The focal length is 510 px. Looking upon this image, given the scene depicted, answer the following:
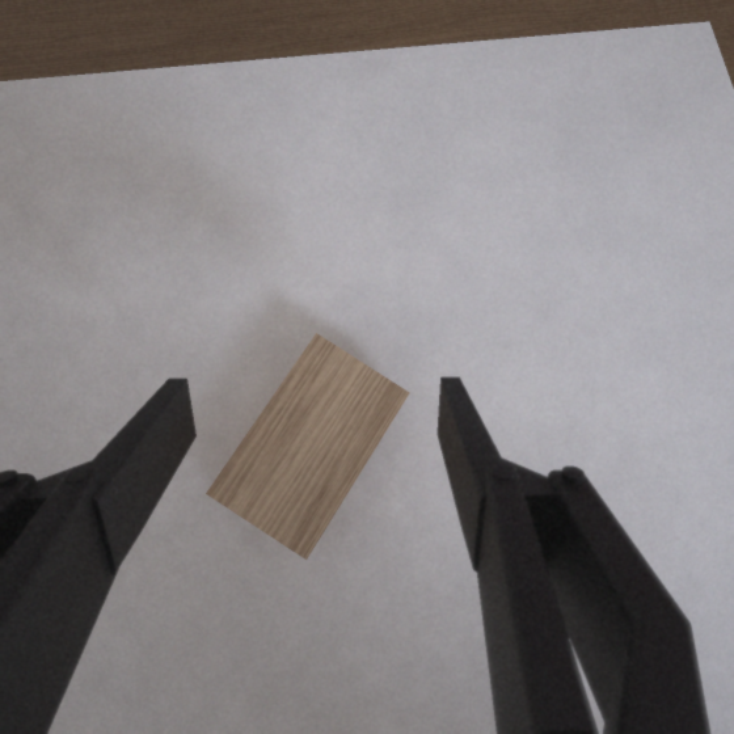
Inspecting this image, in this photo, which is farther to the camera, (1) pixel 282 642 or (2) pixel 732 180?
(2) pixel 732 180

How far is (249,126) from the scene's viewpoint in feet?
0.948

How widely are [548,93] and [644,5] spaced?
118.9 cm

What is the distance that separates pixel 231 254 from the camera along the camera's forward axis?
27.3 cm

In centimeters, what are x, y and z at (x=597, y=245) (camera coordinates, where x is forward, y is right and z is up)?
(29.4, 13.3, 7.0)

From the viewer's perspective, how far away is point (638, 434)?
0.273 meters

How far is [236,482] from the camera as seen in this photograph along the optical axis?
22.1 cm

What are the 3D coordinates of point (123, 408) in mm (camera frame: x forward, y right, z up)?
(252, -121, -20)

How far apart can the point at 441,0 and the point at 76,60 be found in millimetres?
768

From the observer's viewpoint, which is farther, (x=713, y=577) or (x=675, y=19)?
(x=675, y=19)

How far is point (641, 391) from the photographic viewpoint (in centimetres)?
27.8

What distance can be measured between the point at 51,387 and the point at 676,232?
1.161 feet

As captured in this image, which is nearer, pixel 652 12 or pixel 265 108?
pixel 265 108

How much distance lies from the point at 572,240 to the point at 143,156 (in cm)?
24.5

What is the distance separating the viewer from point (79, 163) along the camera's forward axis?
275 mm

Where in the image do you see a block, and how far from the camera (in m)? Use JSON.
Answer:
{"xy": [308, 446], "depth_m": 0.227}

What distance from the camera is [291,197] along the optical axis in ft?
0.927

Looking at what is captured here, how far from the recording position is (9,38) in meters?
0.998
